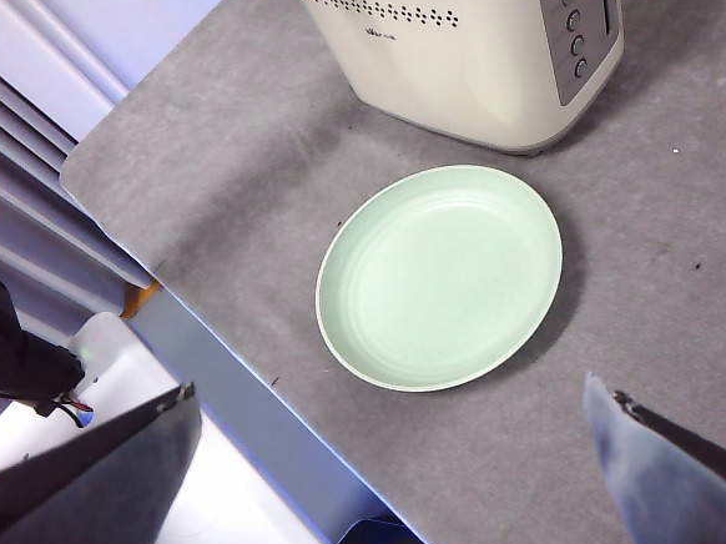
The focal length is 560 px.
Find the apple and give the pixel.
I can't find the apple in this picture.
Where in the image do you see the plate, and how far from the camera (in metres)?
<439, 278>, 0.450 m
